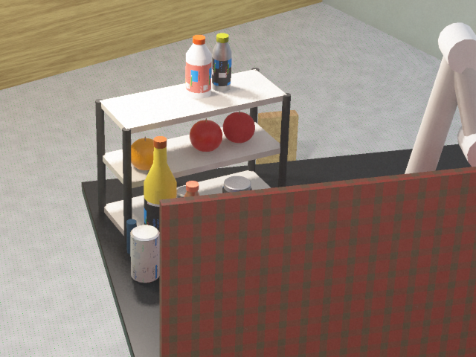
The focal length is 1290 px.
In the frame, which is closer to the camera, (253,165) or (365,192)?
(365,192)

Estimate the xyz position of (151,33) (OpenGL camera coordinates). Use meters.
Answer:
(-0.412, 0.691, -6.119)

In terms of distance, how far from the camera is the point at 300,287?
2304 mm

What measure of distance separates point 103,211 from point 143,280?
0.334 meters

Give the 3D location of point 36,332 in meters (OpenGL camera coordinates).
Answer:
(-0.655, -0.503, -4.194)

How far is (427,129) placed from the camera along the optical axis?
2.739 meters

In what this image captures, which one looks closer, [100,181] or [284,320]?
[284,320]

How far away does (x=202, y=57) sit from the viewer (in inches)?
120.32

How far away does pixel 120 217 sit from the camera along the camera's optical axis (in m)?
3.177

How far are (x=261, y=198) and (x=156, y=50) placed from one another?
4033mm

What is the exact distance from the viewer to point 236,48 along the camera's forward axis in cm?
618.8

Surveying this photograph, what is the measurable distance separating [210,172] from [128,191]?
0.431 m

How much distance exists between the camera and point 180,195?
3050 millimetres

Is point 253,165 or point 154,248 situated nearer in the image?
point 154,248

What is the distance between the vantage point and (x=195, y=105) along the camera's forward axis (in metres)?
3.071

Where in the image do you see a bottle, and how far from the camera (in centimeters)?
(222, 64), 310.5 centimeters

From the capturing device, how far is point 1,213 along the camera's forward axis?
4824mm

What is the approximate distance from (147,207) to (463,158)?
0.992 m
